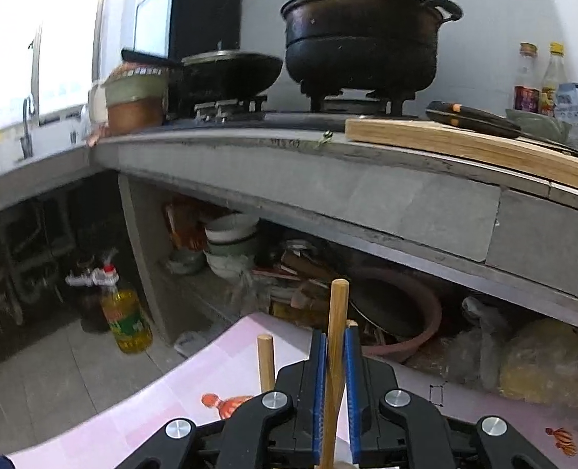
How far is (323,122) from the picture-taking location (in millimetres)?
414

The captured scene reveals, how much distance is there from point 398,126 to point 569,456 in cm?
42.5

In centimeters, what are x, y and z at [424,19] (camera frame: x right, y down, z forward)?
(19.1, -34.2, 36.8)

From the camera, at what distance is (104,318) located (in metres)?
1.13

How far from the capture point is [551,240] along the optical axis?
147mm

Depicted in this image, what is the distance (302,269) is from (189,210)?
1.784 ft

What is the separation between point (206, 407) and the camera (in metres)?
0.35

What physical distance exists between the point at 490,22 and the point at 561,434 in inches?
32.09

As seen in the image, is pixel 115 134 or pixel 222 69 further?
pixel 115 134

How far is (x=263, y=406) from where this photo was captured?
7.3 cm

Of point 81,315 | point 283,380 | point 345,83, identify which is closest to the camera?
point 283,380

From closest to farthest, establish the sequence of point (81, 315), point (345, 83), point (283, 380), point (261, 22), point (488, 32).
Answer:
point (283, 380), point (345, 83), point (488, 32), point (261, 22), point (81, 315)

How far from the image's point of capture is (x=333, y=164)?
0.848 feet

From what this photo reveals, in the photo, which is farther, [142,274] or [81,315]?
[81,315]

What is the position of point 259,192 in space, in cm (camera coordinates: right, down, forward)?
(-3.2, -4.5, 33.5)

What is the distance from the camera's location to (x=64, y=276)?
121.0cm

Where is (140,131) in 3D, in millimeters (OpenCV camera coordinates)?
(-408, -283, 756)

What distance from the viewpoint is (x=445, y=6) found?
333 mm

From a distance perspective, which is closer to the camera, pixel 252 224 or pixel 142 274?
pixel 252 224

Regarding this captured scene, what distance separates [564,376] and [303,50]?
599 mm

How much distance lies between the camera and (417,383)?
13.50 inches

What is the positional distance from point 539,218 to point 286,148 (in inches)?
8.75

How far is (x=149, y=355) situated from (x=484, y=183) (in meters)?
1.22
